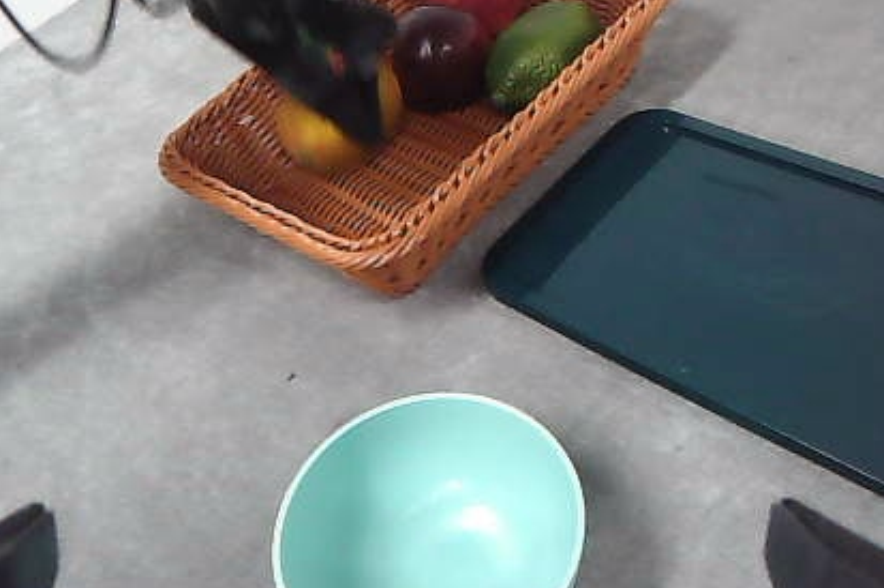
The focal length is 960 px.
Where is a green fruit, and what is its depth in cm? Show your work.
Position in the image: (534, 45)
Edges: (488, 93), (583, 4)
Size in the image = √((583 - 488)² + (93 - 4)²) = 130 px
Real size ≈ 7.5 cm
Distance from the camera = focal length · real size / size in the image = 960 · 7.5 / 130 = 55.4 cm
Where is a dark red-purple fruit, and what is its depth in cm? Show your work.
Position in the image: (444, 50)
Edges: (438, 7), (438, 112)
Size in the image = 112 - 7 = 105 px
Real size ≈ 6.0 cm
Distance from the camera = focal length · real size / size in the image = 960 · 6.0 / 105 = 54.9 cm
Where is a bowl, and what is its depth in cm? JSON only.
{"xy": [429, 537], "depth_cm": 41.3}
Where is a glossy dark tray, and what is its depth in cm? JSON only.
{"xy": [801, 304], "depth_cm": 45.2}
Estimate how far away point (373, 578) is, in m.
0.404
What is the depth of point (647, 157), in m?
0.542
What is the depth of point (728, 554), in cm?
38.6
